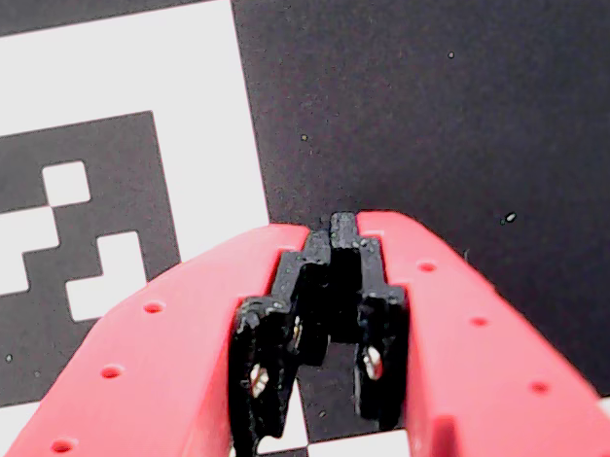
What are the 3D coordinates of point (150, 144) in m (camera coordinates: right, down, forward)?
(-0.020, -0.011, 0.083)

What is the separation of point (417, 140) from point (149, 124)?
3.5 cm

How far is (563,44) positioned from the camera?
0.08 m

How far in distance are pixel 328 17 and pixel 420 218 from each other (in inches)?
1.12

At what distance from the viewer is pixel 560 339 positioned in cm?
8.3

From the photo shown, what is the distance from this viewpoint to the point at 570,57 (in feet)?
0.26

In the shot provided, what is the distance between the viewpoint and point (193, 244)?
8.4 cm

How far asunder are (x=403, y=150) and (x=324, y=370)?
1.23 inches

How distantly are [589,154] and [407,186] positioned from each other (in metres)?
0.03

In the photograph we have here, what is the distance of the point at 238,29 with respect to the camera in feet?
0.27

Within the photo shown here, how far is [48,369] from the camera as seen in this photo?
86mm

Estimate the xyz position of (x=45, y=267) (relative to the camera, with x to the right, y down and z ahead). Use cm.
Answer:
(-3.5, 0.5, 8.5)

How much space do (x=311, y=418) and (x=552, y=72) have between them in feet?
0.18

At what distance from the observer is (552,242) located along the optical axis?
0.269ft

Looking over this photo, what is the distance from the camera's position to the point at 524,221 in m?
0.08

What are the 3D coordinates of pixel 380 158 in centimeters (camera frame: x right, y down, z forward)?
(1.0, -0.9, 8.2)

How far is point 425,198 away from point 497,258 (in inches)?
0.49

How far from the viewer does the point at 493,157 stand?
81mm
